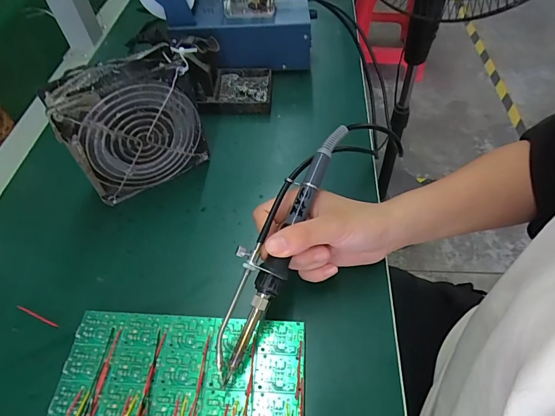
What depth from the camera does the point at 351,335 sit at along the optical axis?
29.2 cm

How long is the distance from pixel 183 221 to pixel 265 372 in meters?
0.17

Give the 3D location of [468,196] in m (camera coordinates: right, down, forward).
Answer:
(0.169, -0.010, 0.322)

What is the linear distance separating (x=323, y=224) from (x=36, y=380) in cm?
24.8

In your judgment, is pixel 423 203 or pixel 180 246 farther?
pixel 180 246

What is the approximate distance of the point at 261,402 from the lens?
252 millimetres

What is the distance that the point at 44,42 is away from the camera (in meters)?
0.56

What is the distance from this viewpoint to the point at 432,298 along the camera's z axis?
0.48m

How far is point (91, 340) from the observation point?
0.28 meters

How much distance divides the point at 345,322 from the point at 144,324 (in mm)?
161

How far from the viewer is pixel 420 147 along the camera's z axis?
144.8cm

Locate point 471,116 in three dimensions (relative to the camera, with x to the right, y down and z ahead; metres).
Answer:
(0.864, -0.409, 1.623)

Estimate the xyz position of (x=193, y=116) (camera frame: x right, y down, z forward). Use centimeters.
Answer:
(-8.3, -9.1, 36.0)

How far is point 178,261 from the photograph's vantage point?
1.115 ft

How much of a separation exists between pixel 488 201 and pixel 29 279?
418 millimetres

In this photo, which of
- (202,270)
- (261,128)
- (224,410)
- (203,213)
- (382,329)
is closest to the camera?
(224,410)

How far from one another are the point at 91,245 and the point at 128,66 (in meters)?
0.17

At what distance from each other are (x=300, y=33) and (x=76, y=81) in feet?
0.91

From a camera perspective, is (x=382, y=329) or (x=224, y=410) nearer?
(x=224, y=410)

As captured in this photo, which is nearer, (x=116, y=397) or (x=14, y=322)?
(x=116, y=397)

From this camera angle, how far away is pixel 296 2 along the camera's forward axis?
0.48 metres

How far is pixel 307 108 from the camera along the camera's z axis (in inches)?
18.40

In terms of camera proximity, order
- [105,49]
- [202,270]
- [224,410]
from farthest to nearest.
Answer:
[105,49] > [202,270] > [224,410]
